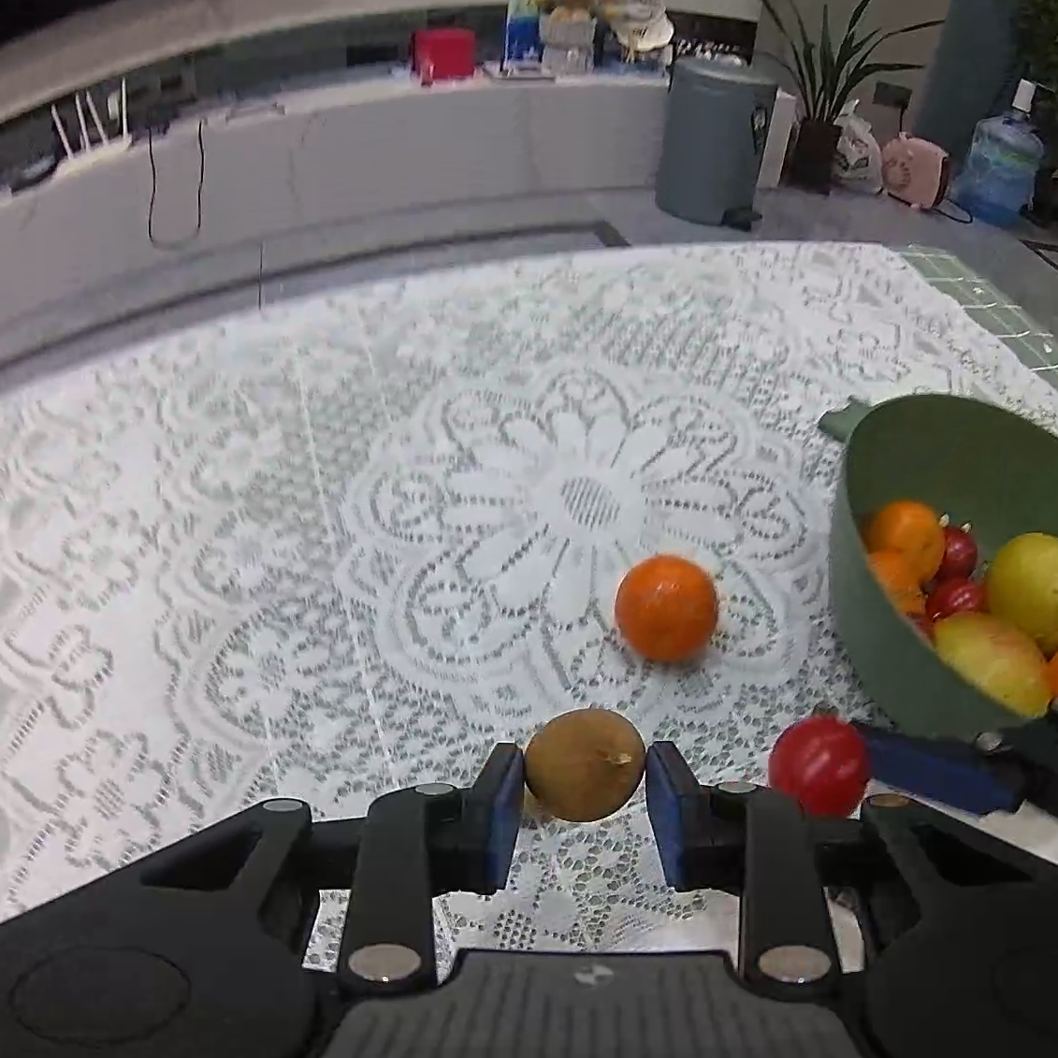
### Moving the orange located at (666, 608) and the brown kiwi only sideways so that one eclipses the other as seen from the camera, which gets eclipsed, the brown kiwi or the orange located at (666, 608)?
the orange

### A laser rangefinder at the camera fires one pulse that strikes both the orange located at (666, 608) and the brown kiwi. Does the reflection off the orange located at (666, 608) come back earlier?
no

